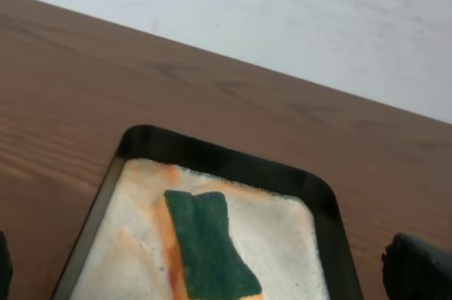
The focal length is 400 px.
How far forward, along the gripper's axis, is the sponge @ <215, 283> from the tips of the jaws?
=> 10.5 cm
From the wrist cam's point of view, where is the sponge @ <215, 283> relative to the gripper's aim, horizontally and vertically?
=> right 1.2 cm, down 13.3 cm
